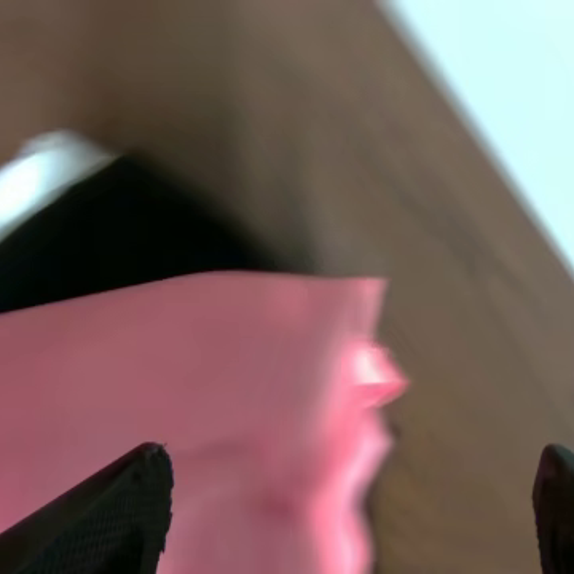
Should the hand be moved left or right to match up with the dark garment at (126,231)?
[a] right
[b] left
b
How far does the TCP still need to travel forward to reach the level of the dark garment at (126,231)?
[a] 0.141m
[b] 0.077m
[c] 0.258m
a
